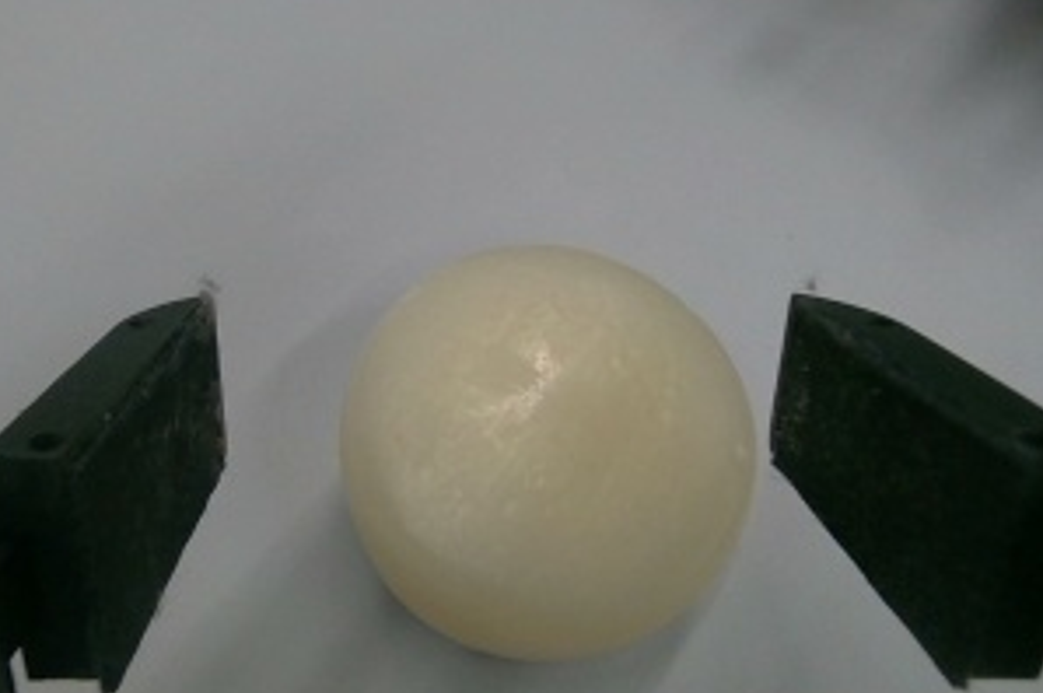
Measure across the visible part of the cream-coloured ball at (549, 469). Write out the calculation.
Actual size ≈ 6.6 cm
Endpoints: (549, 246), (549, 659)
Apparent size = 659 − 246 = 413 px
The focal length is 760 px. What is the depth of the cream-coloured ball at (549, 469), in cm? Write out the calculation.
Depth = focal length × actual size / apparent size = 760 × 6.6 / 413 = 12.1 cm
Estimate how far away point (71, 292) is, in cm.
16.6
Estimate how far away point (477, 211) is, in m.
0.181
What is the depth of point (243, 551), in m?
0.138
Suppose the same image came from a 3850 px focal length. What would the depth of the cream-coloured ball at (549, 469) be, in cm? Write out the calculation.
Depth = focal length × actual size / apparent size = 3850 × 6.6 / 413 = 61.5 cm
